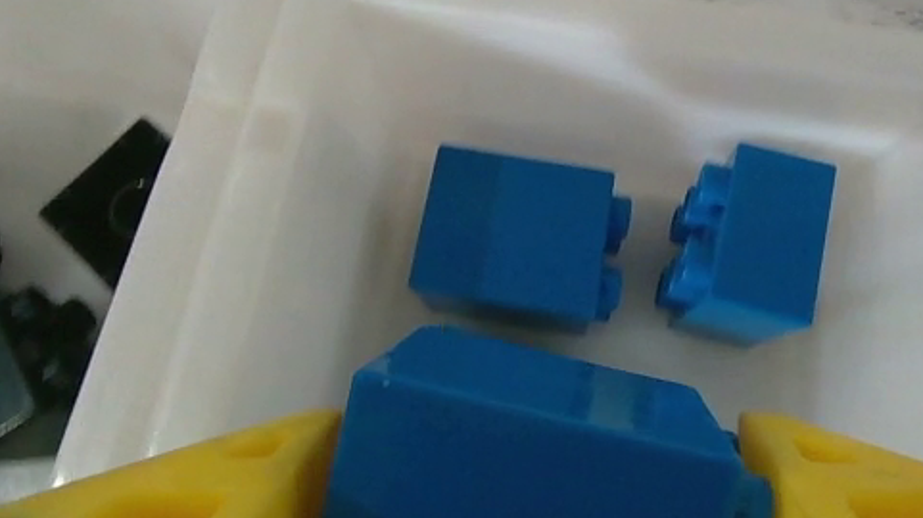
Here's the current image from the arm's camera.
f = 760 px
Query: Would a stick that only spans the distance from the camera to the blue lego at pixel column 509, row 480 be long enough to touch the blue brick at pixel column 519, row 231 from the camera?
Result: no
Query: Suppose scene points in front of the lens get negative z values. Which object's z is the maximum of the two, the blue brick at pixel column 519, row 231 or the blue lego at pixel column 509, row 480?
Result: the blue lego
